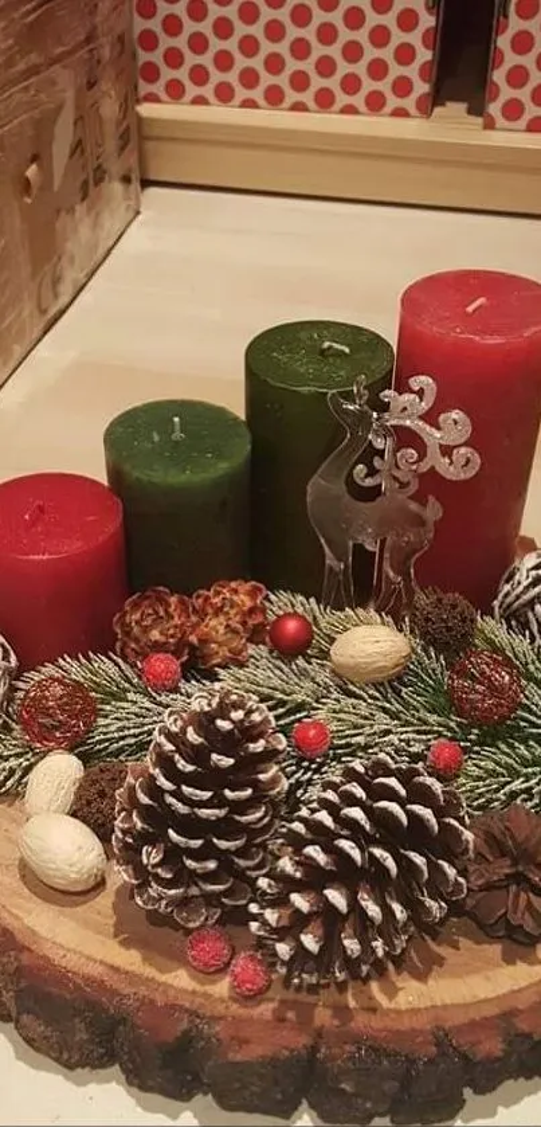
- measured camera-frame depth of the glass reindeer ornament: 79.0 centimetres
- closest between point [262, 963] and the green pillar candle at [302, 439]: point [262, 963]
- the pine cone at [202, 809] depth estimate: 69.3 centimetres
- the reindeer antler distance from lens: 76.9 centimetres
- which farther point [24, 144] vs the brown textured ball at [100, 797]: point [24, 144]
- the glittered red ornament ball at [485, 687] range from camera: 75.5 centimetres
